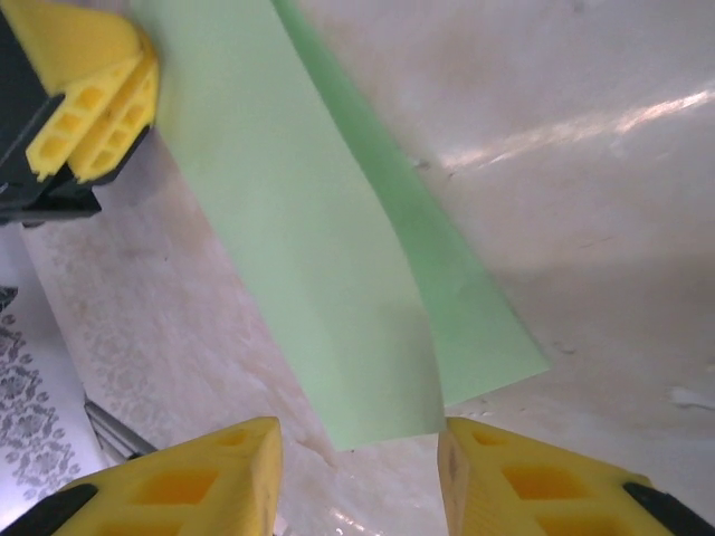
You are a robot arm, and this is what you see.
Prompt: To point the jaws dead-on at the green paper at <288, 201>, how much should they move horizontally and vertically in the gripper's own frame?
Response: left: 0.024m and up: 0.029m

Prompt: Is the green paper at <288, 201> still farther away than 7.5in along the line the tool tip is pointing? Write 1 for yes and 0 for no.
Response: 0

